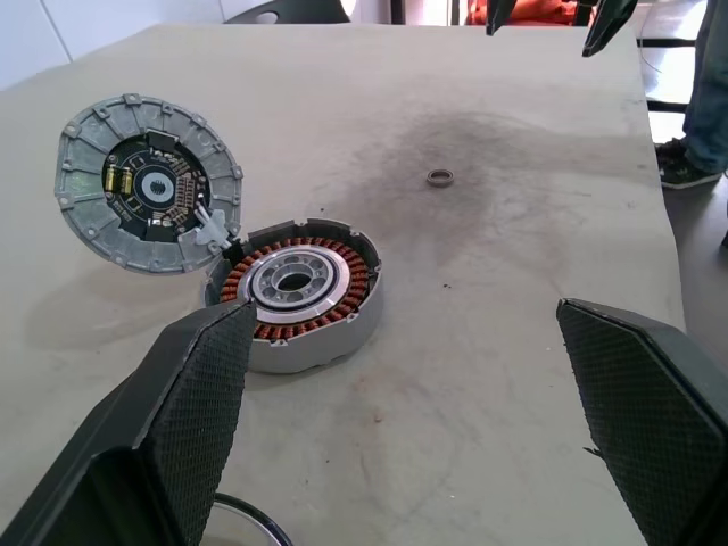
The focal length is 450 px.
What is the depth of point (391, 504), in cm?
16.5
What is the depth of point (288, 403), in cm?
20.0
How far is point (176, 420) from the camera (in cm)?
6.4
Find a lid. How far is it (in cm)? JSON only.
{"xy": [142, 162], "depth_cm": 19.1}
